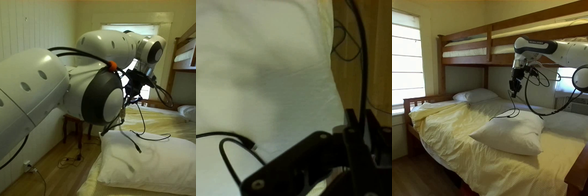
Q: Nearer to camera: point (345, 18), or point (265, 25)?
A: Of point (345, 18) and point (265, 25), the lower depth value goes to point (265, 25).
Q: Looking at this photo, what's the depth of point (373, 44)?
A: Point (373, 44) lies at roughly 1.39 m from the camera.
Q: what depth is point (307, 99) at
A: From where the picture was taken, point (307, 99) is about 0.35 m away.
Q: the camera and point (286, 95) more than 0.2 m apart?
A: Yes
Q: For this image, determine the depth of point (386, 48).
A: Measured from the camera, point (386, 48) is 1.42 m away.
